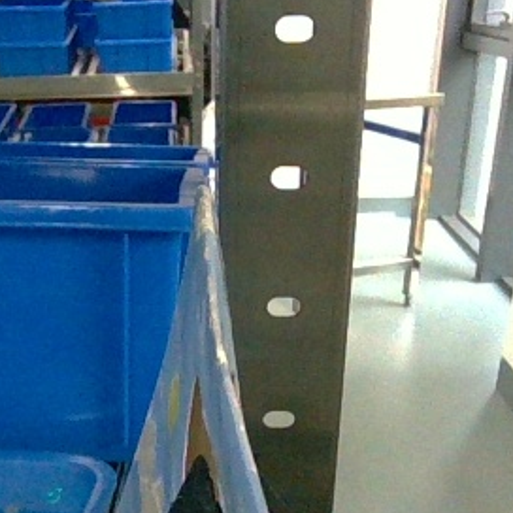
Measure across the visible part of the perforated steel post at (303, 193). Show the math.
True size ≈ 4.8 cm
Edges: (217, 193), (357, 193)
Size in the image = 357 - 217 = 140 px
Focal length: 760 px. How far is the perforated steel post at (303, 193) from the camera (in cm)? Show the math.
Depth = focal length * true size / size in the image = 760 * 4.8 / 140 = 26.1 cm
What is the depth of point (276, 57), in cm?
26.7
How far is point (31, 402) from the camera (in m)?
0.481
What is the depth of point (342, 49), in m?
0.324
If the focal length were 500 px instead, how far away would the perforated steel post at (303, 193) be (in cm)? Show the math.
Depth = focal length * true size / size in the image = 500 * 4.8 / 140 = 17.1 cm
